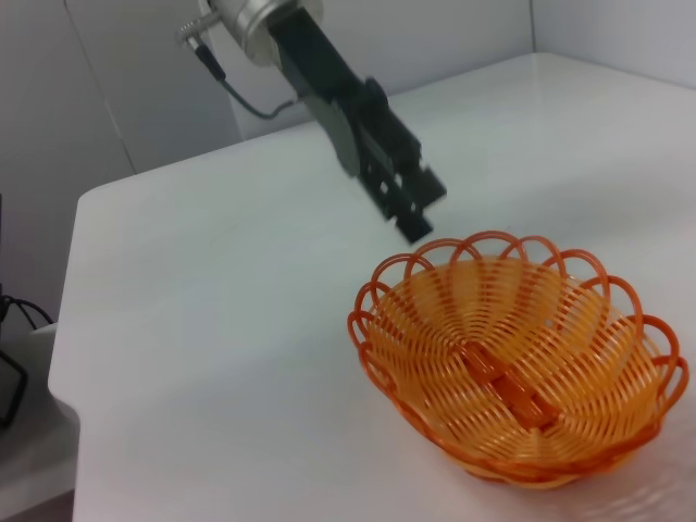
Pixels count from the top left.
distance camera the spot at pixel (463, 360)
34.4 cm.
How far is the spot at pixel (65, 157) from where the picture was taken?
112.4 cm.
If I'm looking through this camera, how far away is the spot at pixel (502, 189)?
53.0 cm.
delta depth the spot at pixel (212, 115) vs the spot at pixel (594, 137)?
56.9 cm.
How far into the scene is the spot at pixel (34, 188), counting from the camera?
113.5 cm.
For this image, determine the depth of the spot at pixel (131, 156).
114.5 cm.
Could you tell me how far apart the spot at pixel (502, 189) and the spot at pixel (34, 188) really are?
90.3 cm.
I want to know how far the spot at pixel (131, 156) is from the spot at pixel (594, 137).
82.5 cm.
